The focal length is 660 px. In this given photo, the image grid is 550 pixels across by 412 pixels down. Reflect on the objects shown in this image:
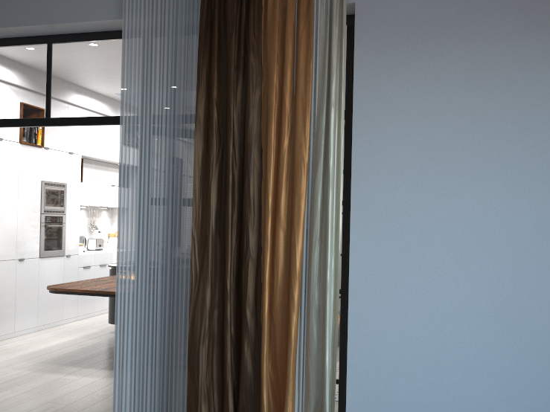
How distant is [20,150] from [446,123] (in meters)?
6.02

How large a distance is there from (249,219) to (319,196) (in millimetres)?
404

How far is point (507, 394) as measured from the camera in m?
3.41

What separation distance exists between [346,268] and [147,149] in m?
1.35

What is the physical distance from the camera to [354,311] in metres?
3.60

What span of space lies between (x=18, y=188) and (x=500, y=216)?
20.5 feet

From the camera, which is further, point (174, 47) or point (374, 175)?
point (174, 47)

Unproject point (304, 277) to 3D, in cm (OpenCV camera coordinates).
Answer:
(16, 39, 361)

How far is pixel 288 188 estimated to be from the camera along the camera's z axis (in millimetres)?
3629

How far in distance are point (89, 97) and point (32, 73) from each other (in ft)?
1.55

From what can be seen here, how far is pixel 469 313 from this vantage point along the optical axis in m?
3.46

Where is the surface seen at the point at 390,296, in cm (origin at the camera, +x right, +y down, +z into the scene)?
(62, 48, 356)

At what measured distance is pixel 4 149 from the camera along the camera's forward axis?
7.66 metres

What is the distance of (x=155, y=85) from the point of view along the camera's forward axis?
12.8 ft

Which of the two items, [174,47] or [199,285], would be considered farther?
[174,47]

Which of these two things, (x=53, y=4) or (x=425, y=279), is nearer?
(x=425, y=279)

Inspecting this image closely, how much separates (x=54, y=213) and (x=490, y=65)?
668cm

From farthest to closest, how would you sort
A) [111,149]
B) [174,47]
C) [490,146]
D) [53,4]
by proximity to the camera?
[111,149]
[53,4]
[174,47]
[490,146]

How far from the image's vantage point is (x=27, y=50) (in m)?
4.39

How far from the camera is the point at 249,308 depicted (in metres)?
3.61

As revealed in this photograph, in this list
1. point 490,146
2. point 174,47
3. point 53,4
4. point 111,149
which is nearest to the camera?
point 490,146

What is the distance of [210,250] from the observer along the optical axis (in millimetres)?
3626

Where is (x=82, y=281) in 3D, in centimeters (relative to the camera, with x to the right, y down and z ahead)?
(-209, 82, 708)
